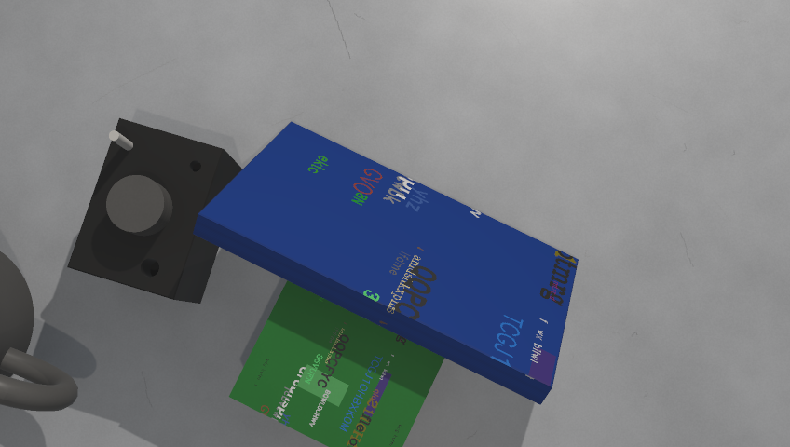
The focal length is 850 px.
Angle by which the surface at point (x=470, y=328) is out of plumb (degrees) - 41 deg
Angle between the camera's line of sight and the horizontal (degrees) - 83 deg
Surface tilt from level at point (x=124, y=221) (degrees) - 0 deg
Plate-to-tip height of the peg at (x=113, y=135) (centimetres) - 2 cm
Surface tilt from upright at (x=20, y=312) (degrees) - 5 deg
